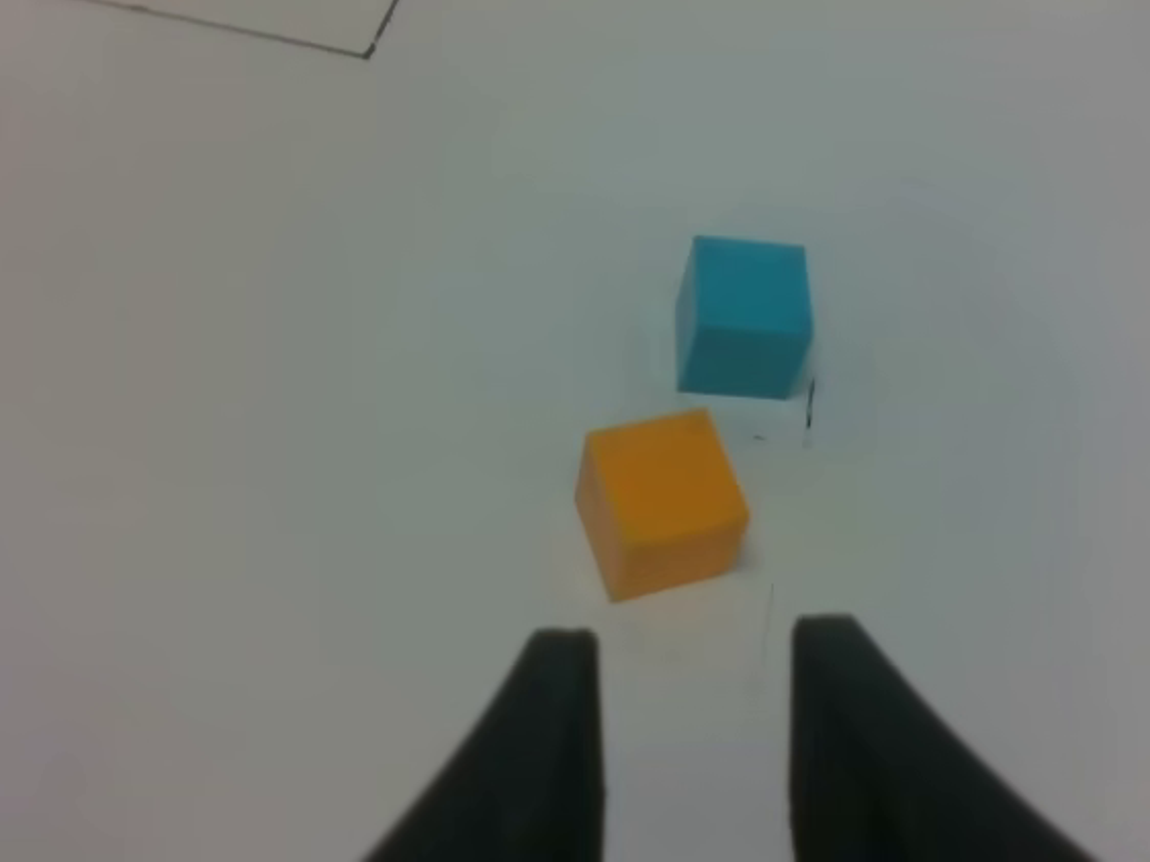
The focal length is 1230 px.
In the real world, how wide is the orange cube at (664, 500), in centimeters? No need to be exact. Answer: 5 cm
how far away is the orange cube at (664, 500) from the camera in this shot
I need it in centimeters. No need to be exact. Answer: 37 cm
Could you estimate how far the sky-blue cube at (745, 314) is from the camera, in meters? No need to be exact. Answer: 0.41 m
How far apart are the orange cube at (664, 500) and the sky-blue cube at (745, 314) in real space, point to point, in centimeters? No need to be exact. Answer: 8 cm
